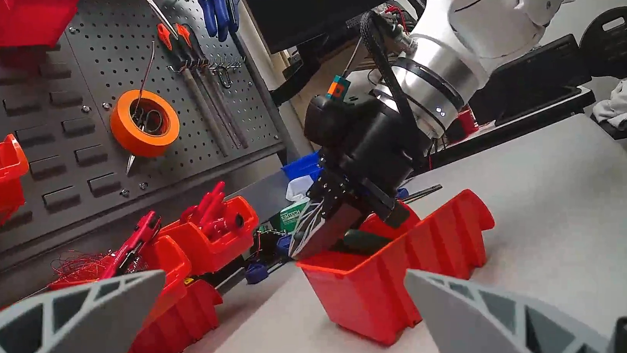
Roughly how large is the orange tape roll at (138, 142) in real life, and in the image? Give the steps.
Physical span ≈ 11.3 cm
Opposite edges: (117, 101), (169, 145)
Apparent span = √((169 - 117)² + (145 - 101)²) = 68 px
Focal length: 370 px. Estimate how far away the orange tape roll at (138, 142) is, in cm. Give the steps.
Depth = focal length × physical span / apparent span = 370 × 11.3 / 68 = 61.5 cm
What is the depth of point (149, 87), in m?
0.708
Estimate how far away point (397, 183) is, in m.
0.327
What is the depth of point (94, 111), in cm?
60.2
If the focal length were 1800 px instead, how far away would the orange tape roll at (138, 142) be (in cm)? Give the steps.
Depth = focal length × physical span / apparent span = 1800 × 11.3 / 68 = 299.1 cm
